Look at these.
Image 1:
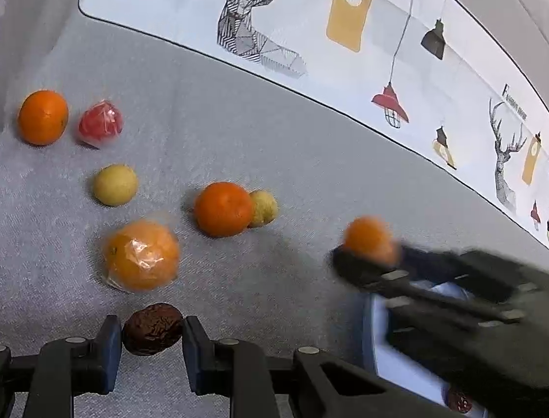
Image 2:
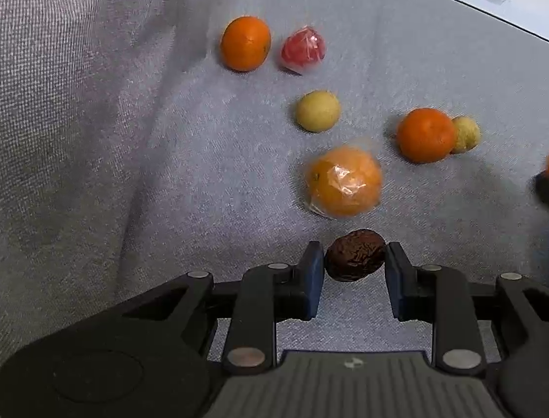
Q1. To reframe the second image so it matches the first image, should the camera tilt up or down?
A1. Up.

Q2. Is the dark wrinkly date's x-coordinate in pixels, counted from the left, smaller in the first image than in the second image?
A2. Yes.

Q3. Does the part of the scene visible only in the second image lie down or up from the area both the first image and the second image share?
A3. Down.

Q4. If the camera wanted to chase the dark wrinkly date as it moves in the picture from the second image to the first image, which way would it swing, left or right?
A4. Left.

